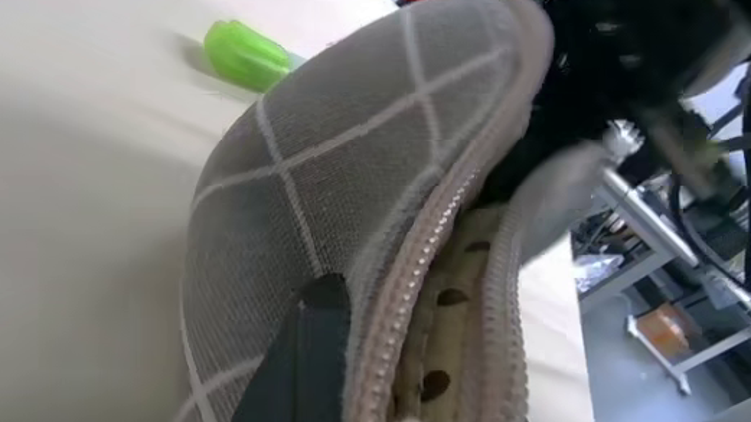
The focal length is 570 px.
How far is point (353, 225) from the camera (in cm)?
9.9
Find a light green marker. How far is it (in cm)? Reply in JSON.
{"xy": [247, 51], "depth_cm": 25.7}
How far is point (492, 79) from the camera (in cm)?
9.7
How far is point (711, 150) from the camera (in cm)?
14.6
